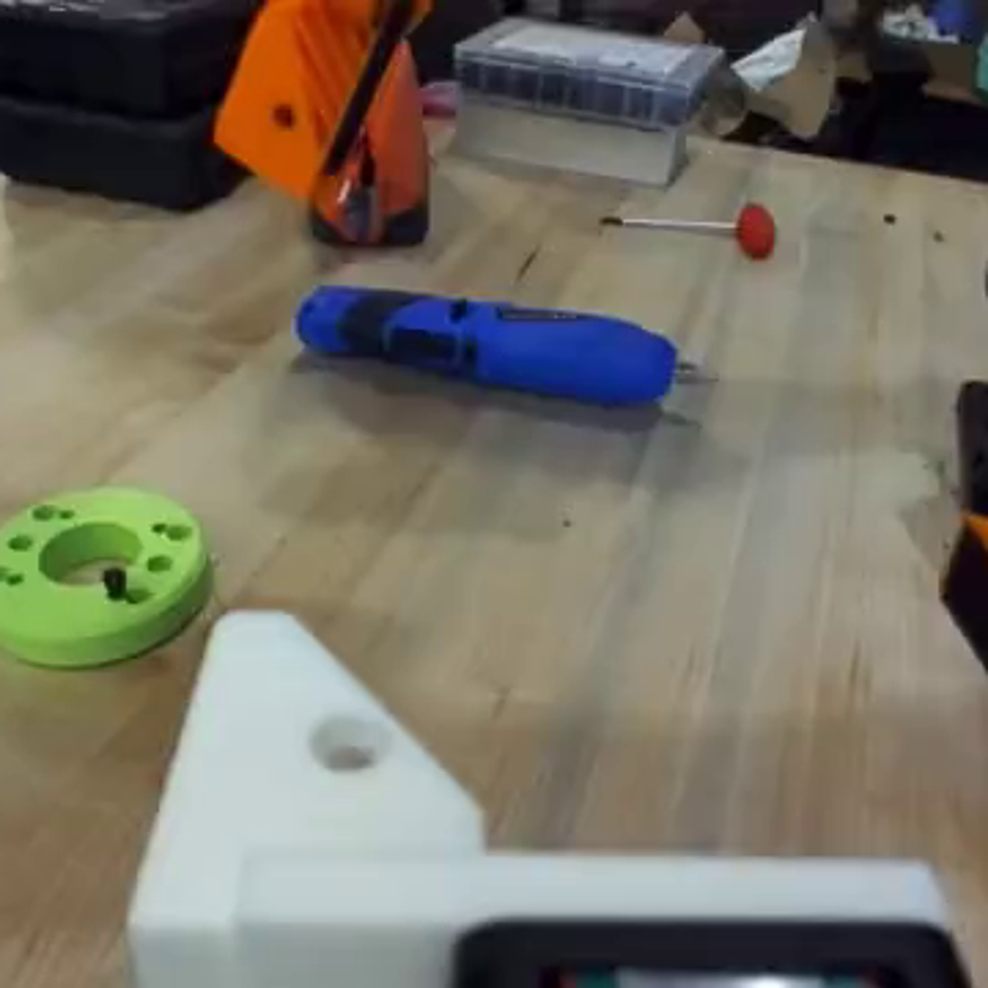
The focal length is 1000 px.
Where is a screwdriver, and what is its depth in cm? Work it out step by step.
Pixel: (547, 352)
Endpoints: (488, 383), (500, 302)
Apparent size = √((500 − 488)² + (383 − 302)²) = 82 px
Actual size ≈ 4.4 cm
Depth = focal length × actual size / apparent size = 1000 × 4.4 / 82 = 53.7 cm
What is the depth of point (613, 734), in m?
0.36
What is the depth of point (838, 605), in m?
0.42
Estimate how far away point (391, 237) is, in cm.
68.1
